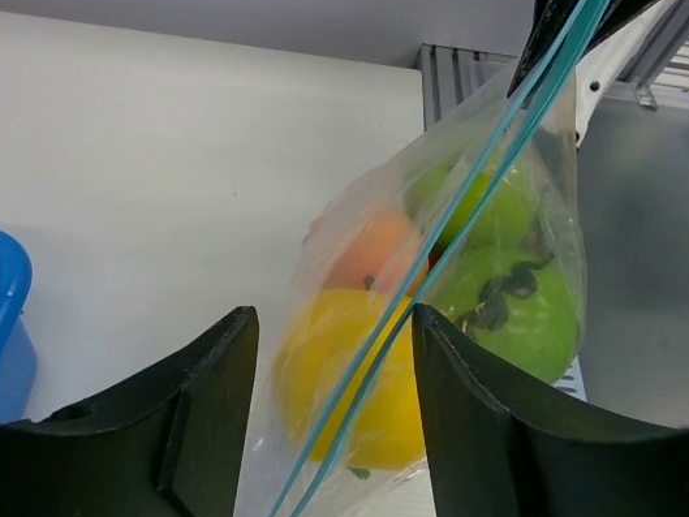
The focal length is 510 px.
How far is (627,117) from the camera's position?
652mm

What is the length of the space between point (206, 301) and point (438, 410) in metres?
0.356

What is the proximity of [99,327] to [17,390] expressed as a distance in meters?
0.079

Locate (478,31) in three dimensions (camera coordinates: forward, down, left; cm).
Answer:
(65.1, -29.0, -17.2)

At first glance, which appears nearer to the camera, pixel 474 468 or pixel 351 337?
pixel 474 468

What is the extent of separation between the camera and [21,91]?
0.541m

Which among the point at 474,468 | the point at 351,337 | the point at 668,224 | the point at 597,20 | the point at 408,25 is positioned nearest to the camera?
the point at 474,468

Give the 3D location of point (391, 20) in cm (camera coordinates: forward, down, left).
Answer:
(64.1, -30.2, -5.9)

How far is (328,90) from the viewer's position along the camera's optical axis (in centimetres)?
60.7

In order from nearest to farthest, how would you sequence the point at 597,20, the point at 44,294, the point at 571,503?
the point at 571,503 → the point at 597,20 → the point at 44,294

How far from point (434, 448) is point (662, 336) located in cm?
46.1

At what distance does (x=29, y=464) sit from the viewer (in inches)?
1.78

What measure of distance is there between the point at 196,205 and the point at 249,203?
51 mm

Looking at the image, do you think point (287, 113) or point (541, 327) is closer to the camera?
point (541, 327)

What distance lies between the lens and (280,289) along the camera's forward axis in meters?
0.454

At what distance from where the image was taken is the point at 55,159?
0.498 metres

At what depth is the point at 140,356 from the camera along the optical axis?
404 millimetres

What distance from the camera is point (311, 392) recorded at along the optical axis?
0.193 meters

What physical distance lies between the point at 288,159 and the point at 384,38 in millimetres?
247

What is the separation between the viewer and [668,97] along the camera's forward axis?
688 millimetres

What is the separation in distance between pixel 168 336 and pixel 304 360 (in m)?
0.258

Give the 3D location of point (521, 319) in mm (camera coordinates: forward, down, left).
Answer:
(238, 28, -82)

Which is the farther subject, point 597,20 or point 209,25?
point 209,25
